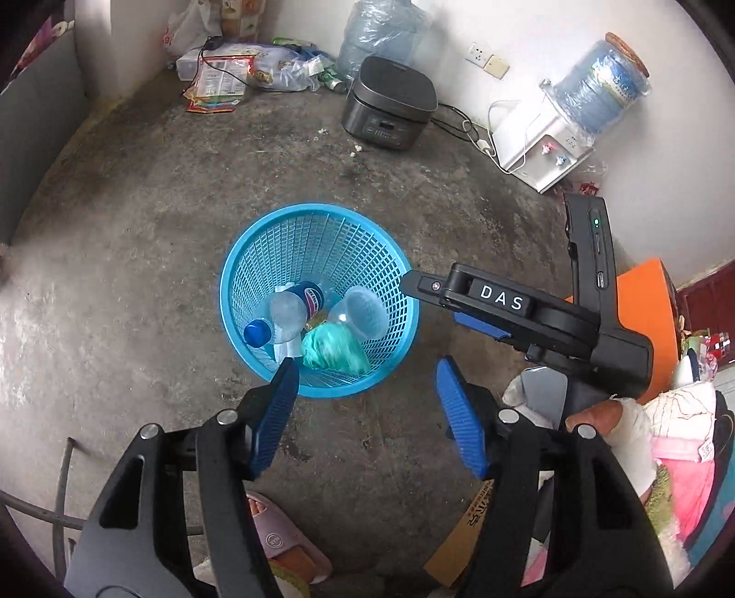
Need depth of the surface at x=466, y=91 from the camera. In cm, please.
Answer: Close to 93.3cm.
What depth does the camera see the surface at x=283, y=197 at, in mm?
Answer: The surface at x=283, y=197 sits about 603mm away.
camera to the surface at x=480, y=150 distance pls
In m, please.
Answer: The surface at x=480, y=150 sits about 0.970m away.
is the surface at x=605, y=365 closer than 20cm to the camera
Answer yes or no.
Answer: yes
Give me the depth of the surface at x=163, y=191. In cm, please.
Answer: Looks like 50.3cm.
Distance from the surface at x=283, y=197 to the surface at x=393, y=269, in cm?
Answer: It's about 36.0cm.
